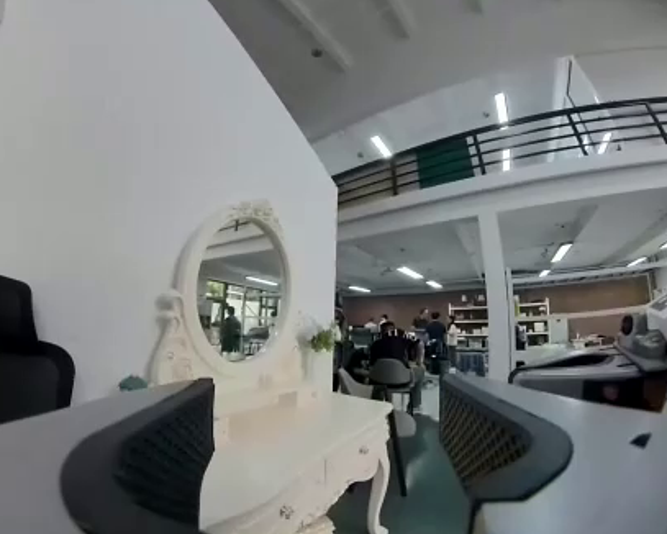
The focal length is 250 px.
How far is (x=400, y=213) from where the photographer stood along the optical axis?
135.02 inches

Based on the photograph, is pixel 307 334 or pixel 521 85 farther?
pixel 521 85

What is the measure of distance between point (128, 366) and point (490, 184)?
353.4cm

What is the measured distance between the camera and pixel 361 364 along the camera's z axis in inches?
147.99

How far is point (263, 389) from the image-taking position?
2.942 feet

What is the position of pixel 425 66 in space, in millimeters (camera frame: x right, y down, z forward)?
(1681, -3615, 3524)

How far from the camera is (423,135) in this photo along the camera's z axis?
15.293 feet

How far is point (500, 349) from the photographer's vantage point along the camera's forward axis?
2.318 meters

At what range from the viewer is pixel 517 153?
2.899 meters

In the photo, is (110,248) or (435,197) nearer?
(110,248)

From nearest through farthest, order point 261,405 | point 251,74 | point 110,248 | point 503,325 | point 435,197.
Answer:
1. point 110,248
2. point 261,405
3. point 251,74
4. point 503,325
5. point 435,197

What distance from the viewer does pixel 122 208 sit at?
1.970ft

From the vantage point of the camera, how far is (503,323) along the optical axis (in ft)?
7.749

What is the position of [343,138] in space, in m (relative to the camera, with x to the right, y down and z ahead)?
(0.224, -2.856, 5.056)

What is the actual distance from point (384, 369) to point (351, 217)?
89.19 inches

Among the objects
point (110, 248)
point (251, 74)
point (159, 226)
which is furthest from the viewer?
point (251, 74)

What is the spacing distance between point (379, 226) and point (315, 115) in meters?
3.151

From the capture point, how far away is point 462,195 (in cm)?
287.8

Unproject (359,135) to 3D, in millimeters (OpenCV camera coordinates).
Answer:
(578, -2870, 4927)

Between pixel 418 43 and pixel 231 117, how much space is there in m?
4.384

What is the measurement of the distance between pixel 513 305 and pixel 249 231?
2.777m

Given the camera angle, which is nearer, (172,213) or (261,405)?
(172,213)

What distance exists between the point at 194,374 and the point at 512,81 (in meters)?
5.908
